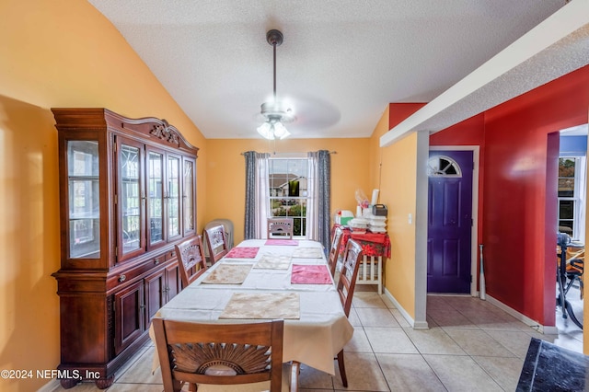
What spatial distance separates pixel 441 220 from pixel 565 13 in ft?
8.66

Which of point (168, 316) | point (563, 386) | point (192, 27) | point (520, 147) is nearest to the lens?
point (563, 386)

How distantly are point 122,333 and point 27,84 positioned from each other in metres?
1.97

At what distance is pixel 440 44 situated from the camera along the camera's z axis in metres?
2.30

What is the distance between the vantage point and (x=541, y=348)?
94 centimetres

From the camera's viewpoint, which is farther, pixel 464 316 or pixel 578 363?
pixel 464 316

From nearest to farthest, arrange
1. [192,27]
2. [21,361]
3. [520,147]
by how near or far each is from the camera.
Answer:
[21,361] → [192,27] → [520,147]

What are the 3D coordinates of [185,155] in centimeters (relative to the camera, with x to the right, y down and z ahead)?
(-141, -53, 300)

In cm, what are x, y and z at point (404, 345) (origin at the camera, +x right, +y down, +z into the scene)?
(107, 145, 225)

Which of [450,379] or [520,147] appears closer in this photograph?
[450,379]

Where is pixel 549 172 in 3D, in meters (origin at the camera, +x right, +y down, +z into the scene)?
(2.63, -0.24, 2.39)

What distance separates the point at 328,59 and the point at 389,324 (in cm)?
302

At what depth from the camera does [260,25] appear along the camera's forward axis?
2.17m

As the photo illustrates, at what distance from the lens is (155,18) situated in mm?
2160

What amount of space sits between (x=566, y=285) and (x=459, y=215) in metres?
1.61

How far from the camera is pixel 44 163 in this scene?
5.58 ft

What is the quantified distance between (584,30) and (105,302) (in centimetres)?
327

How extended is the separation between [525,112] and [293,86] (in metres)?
2.69

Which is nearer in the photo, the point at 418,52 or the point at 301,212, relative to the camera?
the point at 418,52

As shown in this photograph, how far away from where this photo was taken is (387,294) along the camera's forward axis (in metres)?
3.31

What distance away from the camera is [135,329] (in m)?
2.06

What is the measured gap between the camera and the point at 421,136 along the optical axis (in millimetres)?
2506

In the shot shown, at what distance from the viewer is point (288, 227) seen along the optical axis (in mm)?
3471
